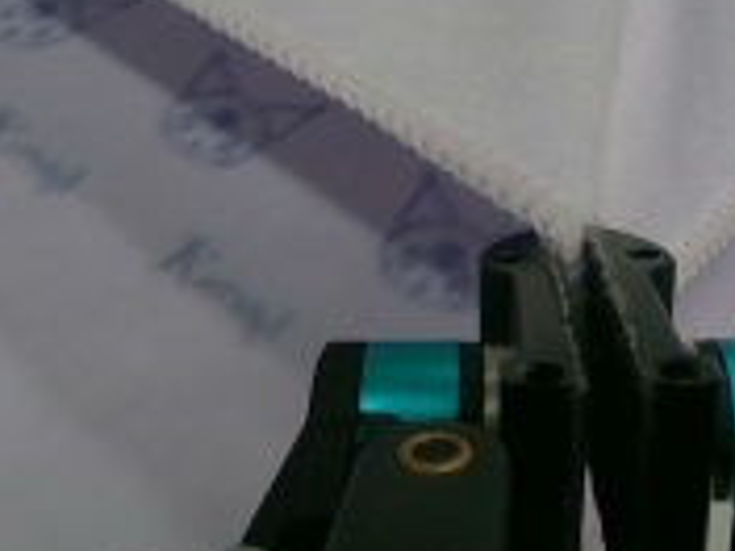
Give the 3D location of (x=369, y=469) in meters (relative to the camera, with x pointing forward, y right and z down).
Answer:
(0.068, 0.000, 0.014)

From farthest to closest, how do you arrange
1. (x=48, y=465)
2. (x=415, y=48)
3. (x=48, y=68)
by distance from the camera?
(x=48, y=68) → (x=415, y=48) → (x=48, y=465)

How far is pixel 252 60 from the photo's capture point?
19.1cm

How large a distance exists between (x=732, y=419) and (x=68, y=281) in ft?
0.397

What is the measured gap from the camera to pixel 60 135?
18.3cm

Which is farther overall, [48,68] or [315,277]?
[48,68]

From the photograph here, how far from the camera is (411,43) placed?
172mm

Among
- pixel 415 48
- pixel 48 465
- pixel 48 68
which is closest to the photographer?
pixel 48 465

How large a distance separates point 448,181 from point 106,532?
8.3cm

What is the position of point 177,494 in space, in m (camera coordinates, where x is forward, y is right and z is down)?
(0.141, -0.028, 0.033)

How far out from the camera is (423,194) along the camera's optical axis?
16.9 cm

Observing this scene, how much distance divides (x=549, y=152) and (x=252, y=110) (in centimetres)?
6.3

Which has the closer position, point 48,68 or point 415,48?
point 415,48

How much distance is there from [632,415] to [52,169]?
0.134 metres

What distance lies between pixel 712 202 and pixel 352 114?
0.071 metres

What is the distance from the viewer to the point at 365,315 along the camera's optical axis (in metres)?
0.155

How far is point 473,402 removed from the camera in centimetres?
8.3

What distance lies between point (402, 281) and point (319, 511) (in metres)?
0.088

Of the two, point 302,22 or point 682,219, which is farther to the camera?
point 302,22

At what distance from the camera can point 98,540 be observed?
0.452 feet

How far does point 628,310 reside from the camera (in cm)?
8.4

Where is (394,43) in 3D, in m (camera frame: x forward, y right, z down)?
(0.173, 0.006, -0.044)

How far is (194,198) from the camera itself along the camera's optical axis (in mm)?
172
